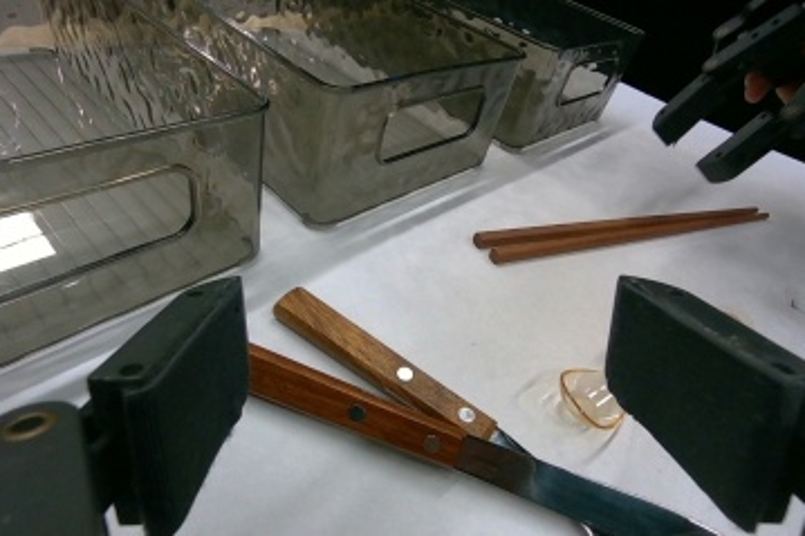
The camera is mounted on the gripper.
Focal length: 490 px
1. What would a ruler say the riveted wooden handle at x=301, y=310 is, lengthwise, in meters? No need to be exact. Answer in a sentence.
The true length of the riveted wooden handle at x=301, y=310, not its pixel size, is 0.10 meters.
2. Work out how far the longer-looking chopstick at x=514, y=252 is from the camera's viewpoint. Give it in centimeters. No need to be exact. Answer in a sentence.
Looking through the camera, the longer-looking chopstick at x=514, y=252 is about 26 centimeters away.
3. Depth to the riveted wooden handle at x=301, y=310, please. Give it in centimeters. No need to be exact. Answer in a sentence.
From the viewpoint of this photo, the riveted wooden handle at x=301, y=310 is 20 centimeters away.
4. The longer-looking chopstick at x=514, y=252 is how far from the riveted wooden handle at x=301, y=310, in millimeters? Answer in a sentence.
distance from the riveted wooden handle at x=301, y=310 to the longer-looking chopstick at x=514, y=252 is roughly 125 millimeters
